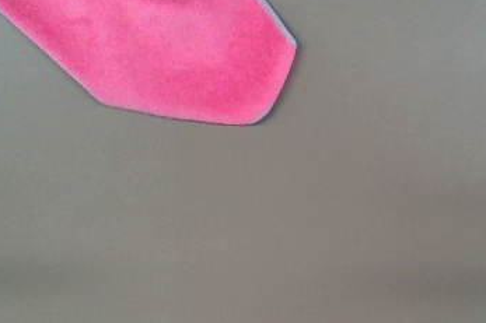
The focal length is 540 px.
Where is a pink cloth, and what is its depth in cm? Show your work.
Position in the image: (164, 37)
Endpoints: (1, 12), (293, 56)
Span in pixels = sqrt((293 - 1)^2 + (56 - 12)^2) = 295 px
True span ≈ 28.1 cm
Depth = focal length * true span / span in pixels = 540 * 28.1 / 295 = 51.4 cm
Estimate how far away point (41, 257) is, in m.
0.593
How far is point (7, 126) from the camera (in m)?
0.547
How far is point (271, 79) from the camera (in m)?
0.538
